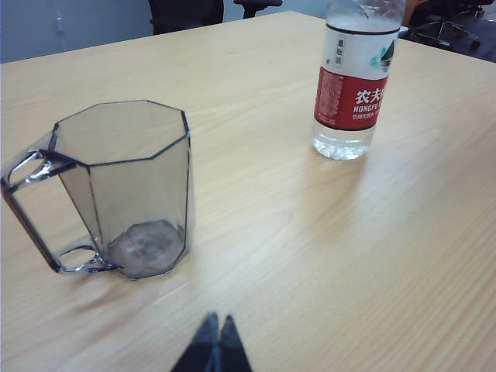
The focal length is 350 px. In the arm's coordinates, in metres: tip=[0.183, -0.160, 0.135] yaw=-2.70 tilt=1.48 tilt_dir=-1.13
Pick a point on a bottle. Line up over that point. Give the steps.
Bottle: at (362, 29)
Where the gripper would land: below the picture
Offset right in the picture ≈ 0.097 m
Offset up in the picture ≈ 0.259 m
Picture right, in the arm's axes = (cos(yaw), sin(yaw)) = (cos(-2.70), sin(-2.70)) = (-0.904, -0.427)
Picture up, in the arm's axes = (-sin(yaw), cos(yaw)) = (0.427, -0.904)
Move = offset right × picture right + offset up × picture up = 0.097 × (-0.904, -0.427) + 0.259 × (0.427, -0.904) = (0.023, -0.276) m
New position = tip + move = (0.183, -0.160) + (0.023, -0.276) = (0.206, -0.436) m
Distance to move = √(0.023² + (-0.276)²) = 0.277 m
Lined up already (within 0.02 m)? 0.277 ≥ 0.02, so no
